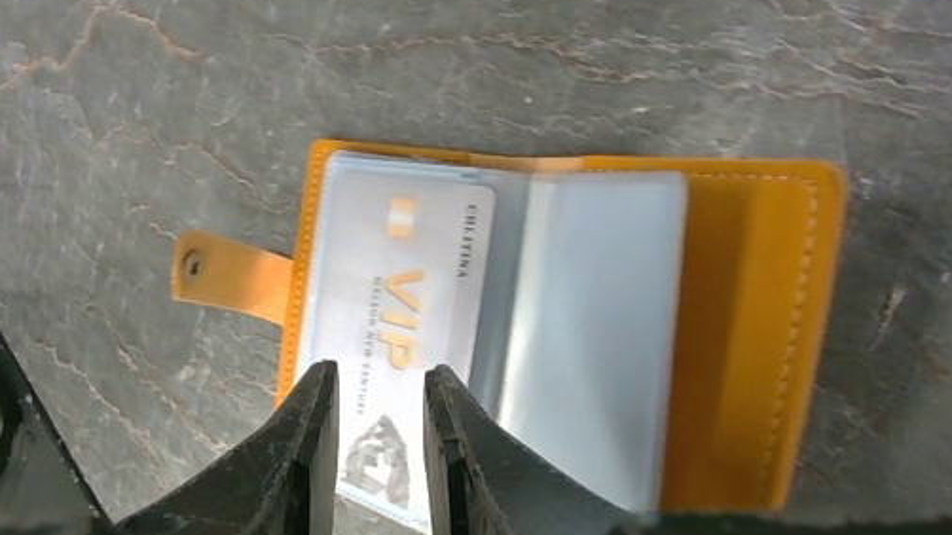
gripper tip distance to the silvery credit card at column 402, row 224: 6 cm
